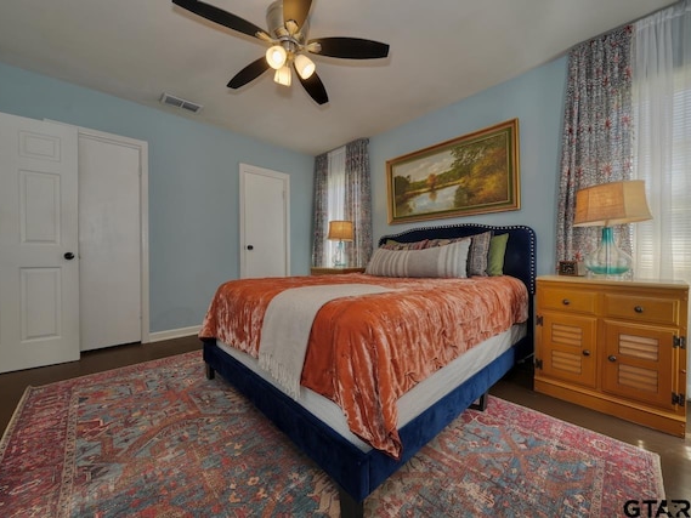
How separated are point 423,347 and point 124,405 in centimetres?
195

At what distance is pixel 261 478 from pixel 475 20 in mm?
3128

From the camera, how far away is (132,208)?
10.0ft

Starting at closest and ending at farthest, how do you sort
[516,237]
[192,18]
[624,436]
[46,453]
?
[46,453] → [624,436] → [192,18] → [516,237]

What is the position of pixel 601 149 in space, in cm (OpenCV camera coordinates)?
(198, -85, 228)

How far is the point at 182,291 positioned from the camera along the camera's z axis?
342 cm

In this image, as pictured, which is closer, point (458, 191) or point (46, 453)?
point (46, 453)

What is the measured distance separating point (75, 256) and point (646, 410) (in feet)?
14.8

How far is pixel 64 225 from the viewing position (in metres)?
2.52

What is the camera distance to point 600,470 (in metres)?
1.31

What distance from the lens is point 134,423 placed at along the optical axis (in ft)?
5.11

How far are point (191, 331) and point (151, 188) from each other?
1.83 meters

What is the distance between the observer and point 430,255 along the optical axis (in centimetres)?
256

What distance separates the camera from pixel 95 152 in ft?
9.25

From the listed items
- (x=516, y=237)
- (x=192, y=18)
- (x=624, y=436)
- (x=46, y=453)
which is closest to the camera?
(x=46, y=453)

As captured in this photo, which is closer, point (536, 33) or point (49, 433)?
point (49, 433)

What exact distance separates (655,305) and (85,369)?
13.7ft

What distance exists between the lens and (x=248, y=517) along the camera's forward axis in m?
1.02

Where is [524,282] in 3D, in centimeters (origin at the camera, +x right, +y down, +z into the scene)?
(161, 21, 263)

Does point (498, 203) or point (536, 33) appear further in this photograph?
point (498, 203)

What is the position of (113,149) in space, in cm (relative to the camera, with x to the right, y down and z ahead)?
(-258, -121, 293)

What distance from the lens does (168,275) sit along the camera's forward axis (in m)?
3.31

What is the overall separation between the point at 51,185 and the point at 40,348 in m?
1.51
